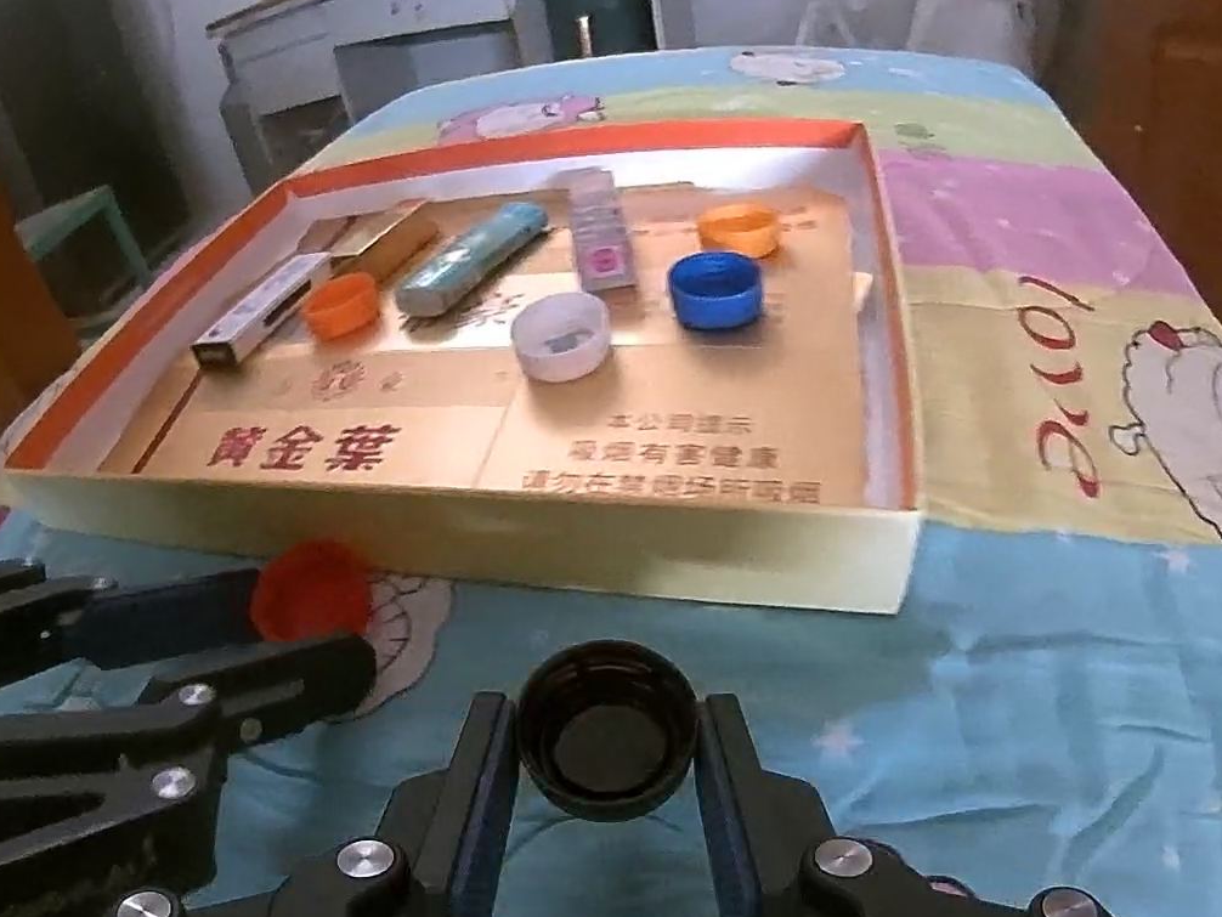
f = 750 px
Sweeping a ruler's edge top-to-bottom across the picture, which object does it meet first, the black bottle cap at (609, 717) or the blue cap at (717, 289)?
[a] the black bottle cap
[b] the blue cap
-> [b] the blue cap
Were the two exactly the same model, which would appear bigger in this gripper's view, the blue cap at (717, 289) or the black bottle cap at (609, 717)?
[a] the blue cap
[b] the black bottle cap
-> [b] the black bottle cap
In a depth image where larger numbers mean farther from the camera, which would have the larger value, the black bottle cap at (609, 717) or the white bottle cap at (561, 338)?
[a] the white bottle cap
[b] the black bottle cap
-> [a] the white bottle cap
If this photo were flipped top to bottom, which half would the part of the cartoon-print cloth at (1121, 689) appear in, left or right?
[a] right
[b] left
-> [a] right
If you slide a sheet of paper up over the printed photo from its bottom edge, which of the black bottle cap at (609, 717) or the white bottle cap at (561, 338) gets hidden first?
[a] the white bottle cap
[b] the black bottle cap
-> [b] the black bottle cap
